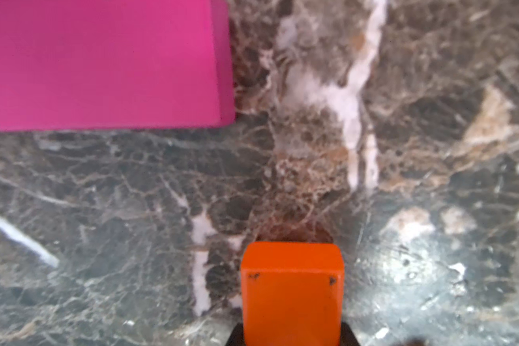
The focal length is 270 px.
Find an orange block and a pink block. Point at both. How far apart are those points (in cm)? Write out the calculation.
Orange block: pixel (291, 275), depth: about 7.4 cm
Pink block: pixel (117, 57), depth: about 6.0 cm
Gap across the image: about 6.4 cm
Depth gap = 7.4 - 6.0 = 1.4 cm
Total distance = sqrt(gap across the image^2 + depth gap^2) = sqrt(6.4^2 + 1.4^2) = 6.6 cm
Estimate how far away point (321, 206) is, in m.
0.08
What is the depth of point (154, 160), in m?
0.08
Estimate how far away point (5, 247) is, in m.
0.10
